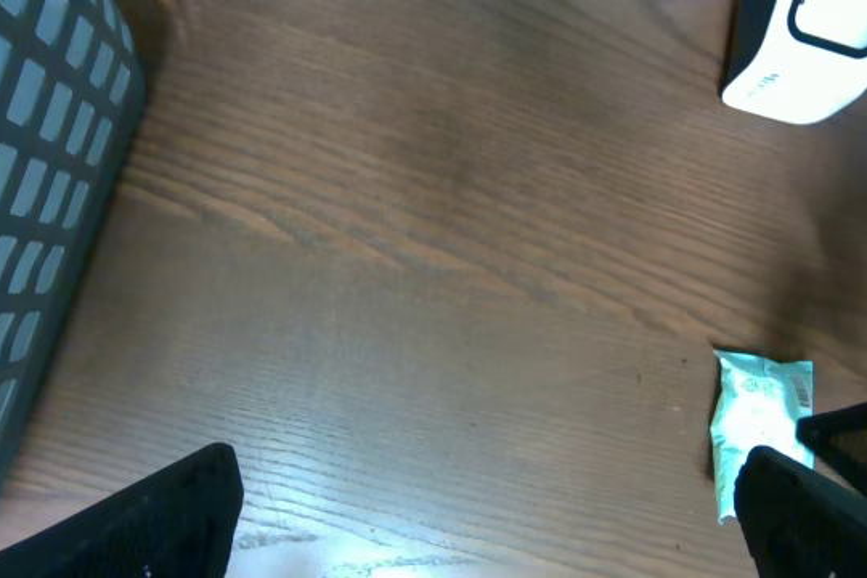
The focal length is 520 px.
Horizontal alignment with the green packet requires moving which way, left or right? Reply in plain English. Right, judging by the image.
